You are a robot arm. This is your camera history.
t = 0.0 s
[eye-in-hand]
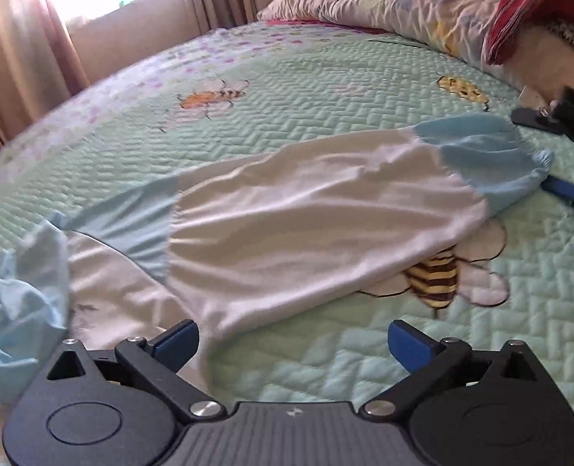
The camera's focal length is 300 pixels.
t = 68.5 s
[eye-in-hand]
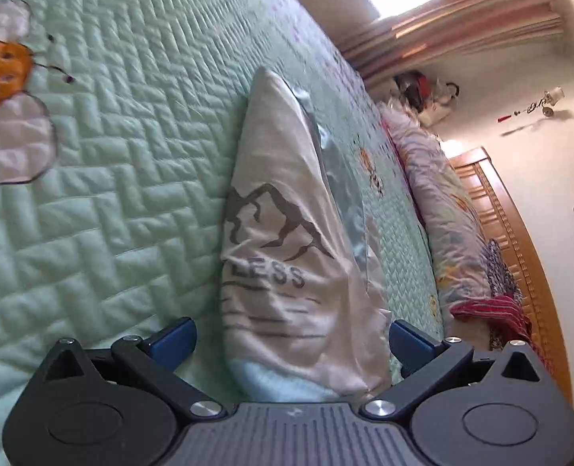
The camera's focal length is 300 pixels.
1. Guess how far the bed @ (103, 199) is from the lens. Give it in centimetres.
~12.1 centimetres.
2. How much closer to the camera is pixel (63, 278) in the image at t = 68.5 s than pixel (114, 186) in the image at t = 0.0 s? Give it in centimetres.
22.3 centimetres.
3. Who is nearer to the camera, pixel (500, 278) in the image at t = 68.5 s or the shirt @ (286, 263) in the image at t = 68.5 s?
The shirt @ (286, 263) in the image at t = 68.5 s.
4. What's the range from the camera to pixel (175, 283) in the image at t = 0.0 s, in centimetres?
~19.7 centimetres.
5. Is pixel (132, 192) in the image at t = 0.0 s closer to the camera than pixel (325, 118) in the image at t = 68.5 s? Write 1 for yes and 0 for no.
1
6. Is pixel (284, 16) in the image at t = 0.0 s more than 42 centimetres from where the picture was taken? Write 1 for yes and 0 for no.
1
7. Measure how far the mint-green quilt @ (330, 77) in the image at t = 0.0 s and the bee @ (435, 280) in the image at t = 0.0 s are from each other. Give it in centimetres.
~38.4 centimetres.
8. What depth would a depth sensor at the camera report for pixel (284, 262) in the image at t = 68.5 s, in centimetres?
~17.9 centimetres.
